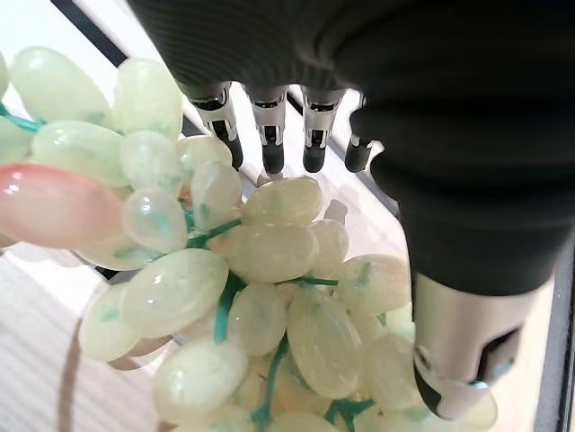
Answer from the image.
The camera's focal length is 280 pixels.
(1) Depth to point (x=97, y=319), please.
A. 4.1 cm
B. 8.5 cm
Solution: B
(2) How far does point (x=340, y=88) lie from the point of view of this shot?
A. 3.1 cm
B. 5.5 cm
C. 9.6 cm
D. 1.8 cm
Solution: C
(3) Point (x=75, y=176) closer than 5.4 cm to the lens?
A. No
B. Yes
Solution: A
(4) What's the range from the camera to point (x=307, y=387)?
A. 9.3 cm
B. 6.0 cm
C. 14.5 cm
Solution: A
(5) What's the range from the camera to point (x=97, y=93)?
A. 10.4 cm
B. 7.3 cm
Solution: A
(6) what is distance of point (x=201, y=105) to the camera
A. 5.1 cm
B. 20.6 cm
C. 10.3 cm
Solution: C
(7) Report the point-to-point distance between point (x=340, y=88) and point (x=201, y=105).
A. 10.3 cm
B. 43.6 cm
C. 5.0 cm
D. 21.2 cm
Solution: C
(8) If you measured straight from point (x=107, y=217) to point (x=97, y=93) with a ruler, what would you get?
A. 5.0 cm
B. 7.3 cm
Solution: A
